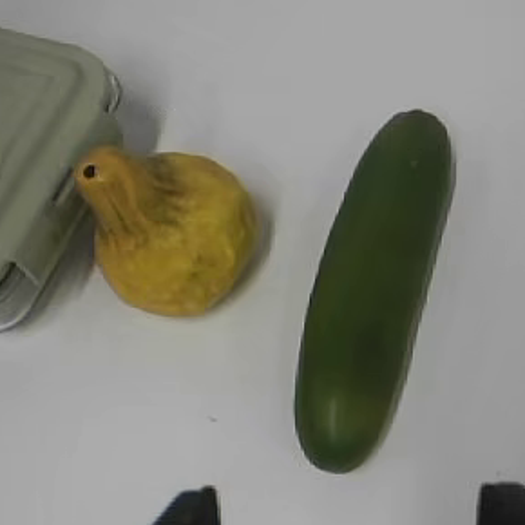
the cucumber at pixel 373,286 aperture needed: 4.9 centimetres
